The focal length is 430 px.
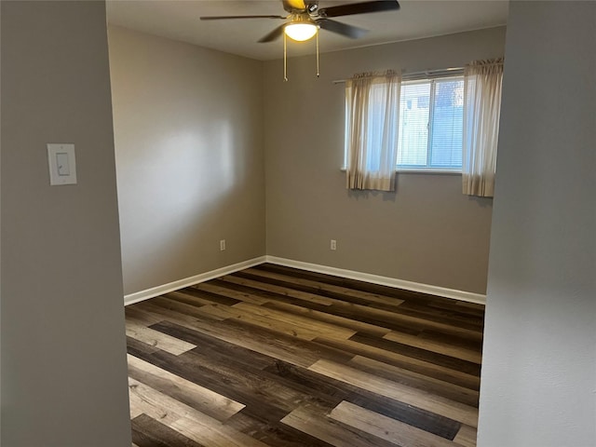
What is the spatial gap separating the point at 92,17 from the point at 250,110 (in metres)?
3.79

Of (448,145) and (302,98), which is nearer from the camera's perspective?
(448,145)

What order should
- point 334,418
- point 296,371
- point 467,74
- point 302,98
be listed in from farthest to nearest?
point 302,98, point 467,74, point 296,371, point 334,418

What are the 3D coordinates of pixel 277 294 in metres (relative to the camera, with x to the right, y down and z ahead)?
(-0.20, 0.70, 4.18)

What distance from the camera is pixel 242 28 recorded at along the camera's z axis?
143 inches

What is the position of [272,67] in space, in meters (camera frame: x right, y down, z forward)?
(-0.30, -1.82, 4.98)

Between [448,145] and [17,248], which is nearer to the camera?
[17,248]

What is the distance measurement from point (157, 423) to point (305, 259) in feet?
10.2

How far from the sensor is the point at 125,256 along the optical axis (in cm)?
387

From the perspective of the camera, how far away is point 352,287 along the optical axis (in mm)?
4410

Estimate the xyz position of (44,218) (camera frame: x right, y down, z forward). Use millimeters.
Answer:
(-713, -14, 1202)

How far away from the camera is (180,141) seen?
166 inches

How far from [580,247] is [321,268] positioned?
3911 millimetres

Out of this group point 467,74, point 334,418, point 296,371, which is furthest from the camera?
point 467,74

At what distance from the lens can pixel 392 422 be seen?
2.17m

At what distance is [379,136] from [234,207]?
183 centimetres

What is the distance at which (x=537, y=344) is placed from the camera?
3.92 feet

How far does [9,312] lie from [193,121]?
344 cm

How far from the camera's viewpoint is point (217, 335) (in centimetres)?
323

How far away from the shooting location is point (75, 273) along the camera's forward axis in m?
1.29

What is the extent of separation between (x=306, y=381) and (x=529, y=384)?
5.09 ft

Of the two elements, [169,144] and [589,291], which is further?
[169,144]

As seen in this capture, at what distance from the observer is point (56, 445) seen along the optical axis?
130 centimetres
